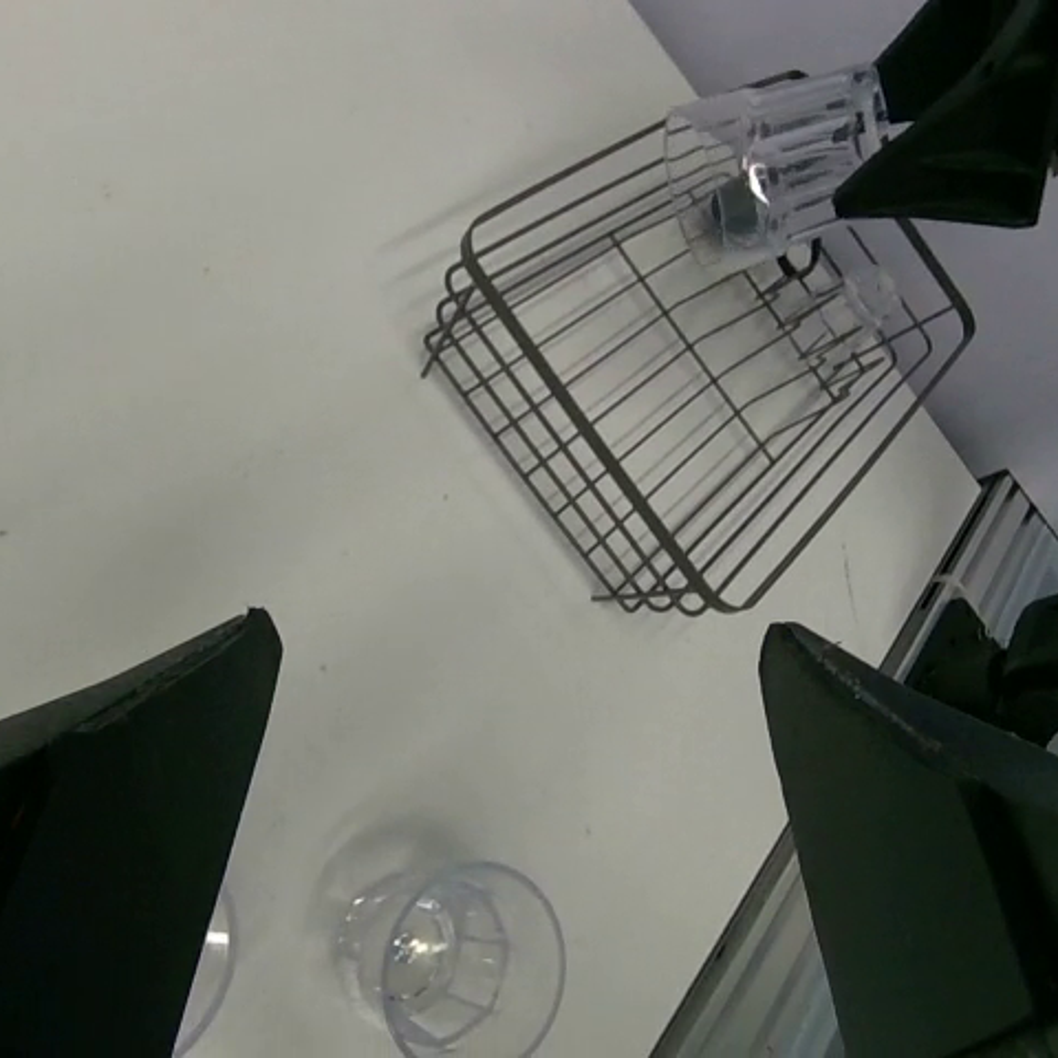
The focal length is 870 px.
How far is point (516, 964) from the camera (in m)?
0.450
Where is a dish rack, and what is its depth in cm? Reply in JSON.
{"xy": [688, 413], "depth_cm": 64.0}
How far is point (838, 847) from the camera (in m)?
0.112
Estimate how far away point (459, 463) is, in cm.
52.6
